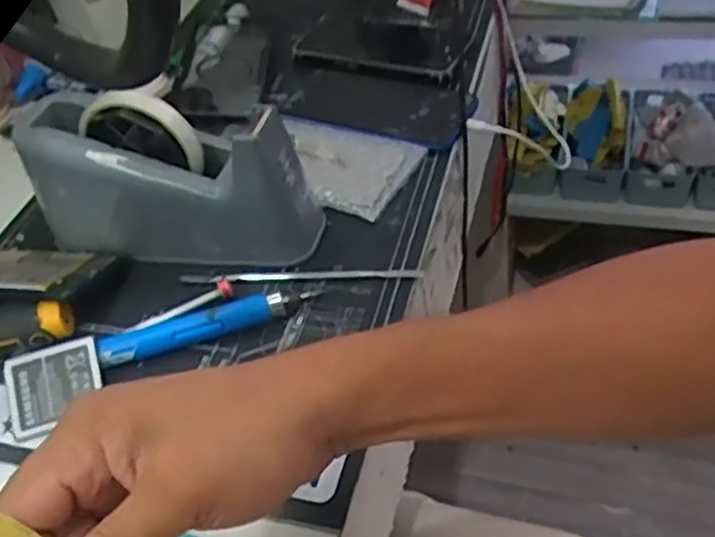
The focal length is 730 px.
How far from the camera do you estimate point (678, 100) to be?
3.864ft

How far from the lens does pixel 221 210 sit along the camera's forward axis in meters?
0.49

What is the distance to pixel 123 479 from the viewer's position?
0.26m

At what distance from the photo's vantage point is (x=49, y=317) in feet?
1.55

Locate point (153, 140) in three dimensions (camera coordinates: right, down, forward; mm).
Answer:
(-136, -85, 490)

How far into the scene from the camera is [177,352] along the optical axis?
47.4 centimetres

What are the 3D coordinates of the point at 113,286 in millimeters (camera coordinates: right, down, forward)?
(-174, 13, 524)

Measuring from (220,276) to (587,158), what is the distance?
0.85 m

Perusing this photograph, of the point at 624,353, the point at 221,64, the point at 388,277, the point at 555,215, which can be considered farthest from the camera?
the point at 555,215

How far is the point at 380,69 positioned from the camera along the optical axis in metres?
0.66

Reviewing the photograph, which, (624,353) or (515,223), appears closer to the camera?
(624,353)

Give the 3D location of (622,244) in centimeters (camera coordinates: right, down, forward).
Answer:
(45.4, -4.1, 125.7)

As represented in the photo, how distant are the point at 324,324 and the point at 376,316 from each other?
0.114 ft

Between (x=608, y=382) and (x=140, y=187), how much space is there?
328 mm

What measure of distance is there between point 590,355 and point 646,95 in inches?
44.14

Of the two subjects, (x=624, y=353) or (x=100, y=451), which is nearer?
(x=100, y=451)

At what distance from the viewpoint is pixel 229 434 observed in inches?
10.02

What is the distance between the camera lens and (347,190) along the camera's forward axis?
0.55 m

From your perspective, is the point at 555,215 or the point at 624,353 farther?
the point at 555,215

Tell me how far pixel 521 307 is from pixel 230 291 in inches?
9.01

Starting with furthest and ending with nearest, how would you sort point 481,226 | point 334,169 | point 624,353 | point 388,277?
point 481,226 > point 334,169 > point 388,277 > point 624,353

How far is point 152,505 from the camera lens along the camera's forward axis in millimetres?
237

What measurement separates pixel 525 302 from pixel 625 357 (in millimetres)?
47
